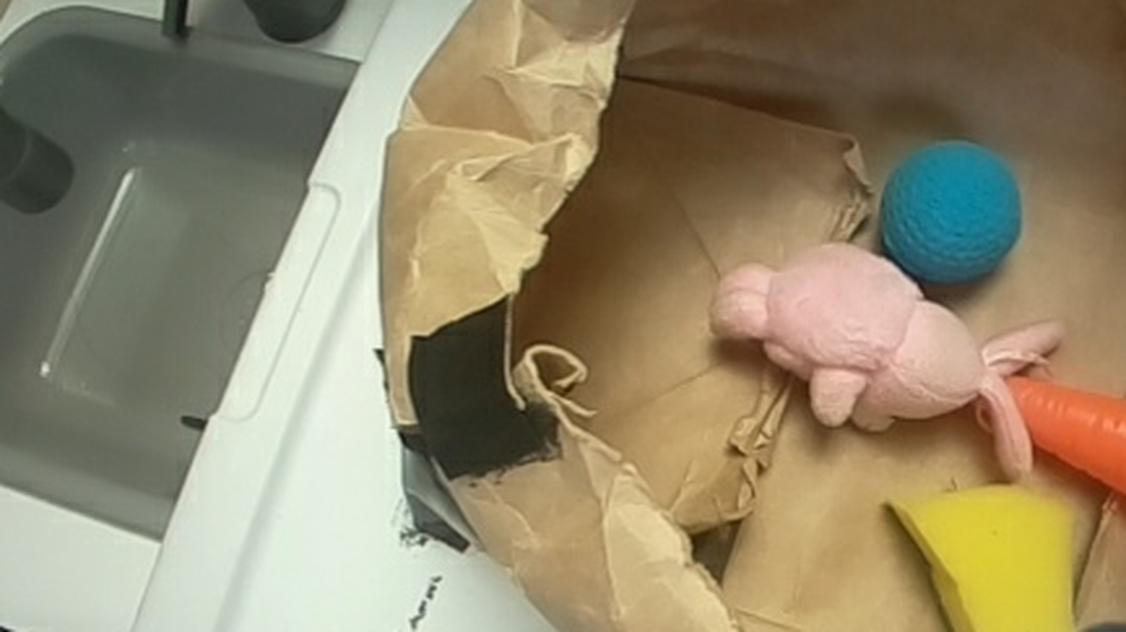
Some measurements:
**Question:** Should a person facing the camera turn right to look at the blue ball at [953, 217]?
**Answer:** no

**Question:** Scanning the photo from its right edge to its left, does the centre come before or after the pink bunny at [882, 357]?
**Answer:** after

